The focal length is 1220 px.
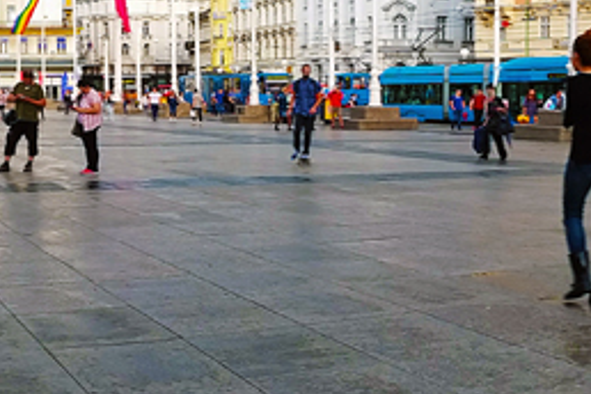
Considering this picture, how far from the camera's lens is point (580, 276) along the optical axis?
25.2 feet

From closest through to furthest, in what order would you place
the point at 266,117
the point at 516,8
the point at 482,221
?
the point at 482,221 < the point at 266,117 < the point at 516,8

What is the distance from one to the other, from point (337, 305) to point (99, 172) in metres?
11.4

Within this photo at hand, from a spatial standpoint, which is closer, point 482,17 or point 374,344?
point 374,344

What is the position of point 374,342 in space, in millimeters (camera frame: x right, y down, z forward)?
(409, 758, 6434)

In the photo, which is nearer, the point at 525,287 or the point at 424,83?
the point at 525,287

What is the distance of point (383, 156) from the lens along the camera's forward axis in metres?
23.1

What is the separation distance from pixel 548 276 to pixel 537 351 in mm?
2466

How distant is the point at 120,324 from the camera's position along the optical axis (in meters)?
6.83

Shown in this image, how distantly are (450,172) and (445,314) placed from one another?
11968 millimetres

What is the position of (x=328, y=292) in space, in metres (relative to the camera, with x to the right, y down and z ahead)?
(0.21, 0.61, 7.91)

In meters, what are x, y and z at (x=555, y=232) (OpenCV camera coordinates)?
(2.36, 0.32, 11.30)

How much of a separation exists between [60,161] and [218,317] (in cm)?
1479

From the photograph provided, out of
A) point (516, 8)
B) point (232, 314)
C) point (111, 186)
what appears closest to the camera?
point (232, 314)

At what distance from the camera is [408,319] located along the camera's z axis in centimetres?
705

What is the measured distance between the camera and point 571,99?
25.7ft

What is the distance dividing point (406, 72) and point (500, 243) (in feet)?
151

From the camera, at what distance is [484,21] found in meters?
76.9

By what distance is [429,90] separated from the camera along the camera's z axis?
53857mm

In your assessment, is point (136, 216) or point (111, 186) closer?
point (136, 216)

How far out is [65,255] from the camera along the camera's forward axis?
949cm

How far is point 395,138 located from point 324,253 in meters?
22.8

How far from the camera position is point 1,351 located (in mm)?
6130
